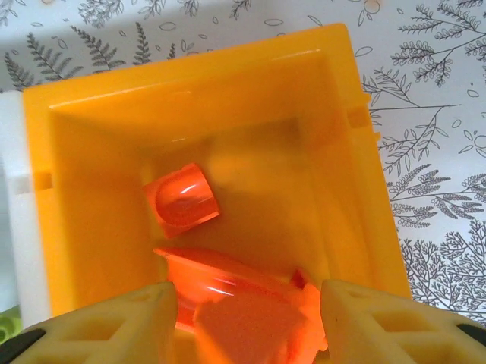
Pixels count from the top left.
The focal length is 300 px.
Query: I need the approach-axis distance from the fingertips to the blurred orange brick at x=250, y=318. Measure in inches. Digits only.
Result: 0.5
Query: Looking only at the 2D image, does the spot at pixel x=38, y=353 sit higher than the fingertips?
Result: no
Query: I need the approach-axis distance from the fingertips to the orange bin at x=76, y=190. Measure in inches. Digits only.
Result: 1.2
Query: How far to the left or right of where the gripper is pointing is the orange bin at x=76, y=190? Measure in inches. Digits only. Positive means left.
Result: +2.5
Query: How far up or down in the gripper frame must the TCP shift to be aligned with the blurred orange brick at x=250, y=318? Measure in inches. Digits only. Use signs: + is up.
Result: -1.0
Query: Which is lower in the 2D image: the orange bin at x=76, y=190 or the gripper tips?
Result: the gripper tips
